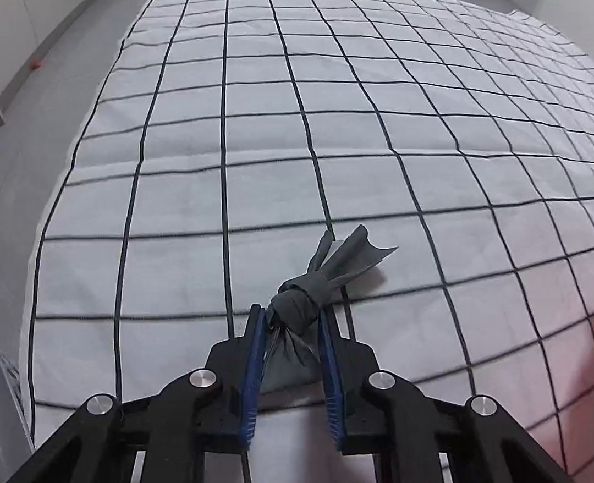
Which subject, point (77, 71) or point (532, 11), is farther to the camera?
point (532, 11)

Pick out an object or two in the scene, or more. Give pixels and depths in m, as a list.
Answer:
- small grey knotted bag (300,308): 0.118 m
- bed (292,110): 0.193 m

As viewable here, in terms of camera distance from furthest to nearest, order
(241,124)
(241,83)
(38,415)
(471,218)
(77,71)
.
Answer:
(77,71) > (241,83) > (241,124) > (471,218) > (38,415)

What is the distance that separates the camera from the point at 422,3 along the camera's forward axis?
1.105 feet

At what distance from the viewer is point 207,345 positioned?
122 mm

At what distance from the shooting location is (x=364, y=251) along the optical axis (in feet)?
0.455

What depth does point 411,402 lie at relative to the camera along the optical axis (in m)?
0.069

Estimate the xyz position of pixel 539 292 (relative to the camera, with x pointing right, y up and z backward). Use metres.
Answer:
(0.126, -0.027, -0.141)

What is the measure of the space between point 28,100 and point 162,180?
1.306m

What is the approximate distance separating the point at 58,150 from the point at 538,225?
3.483ft

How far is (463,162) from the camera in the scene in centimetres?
18.2

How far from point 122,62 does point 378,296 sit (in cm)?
25.3

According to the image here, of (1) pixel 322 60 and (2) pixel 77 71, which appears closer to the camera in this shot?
(1) pixel 322 60

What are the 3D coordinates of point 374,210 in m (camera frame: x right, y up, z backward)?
(0.037, 0.015, -0.159)

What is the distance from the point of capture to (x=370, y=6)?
1.002ft

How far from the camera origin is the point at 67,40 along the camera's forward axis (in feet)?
3.762

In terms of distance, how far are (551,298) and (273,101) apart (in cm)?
19.8

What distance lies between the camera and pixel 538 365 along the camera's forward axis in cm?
12.2
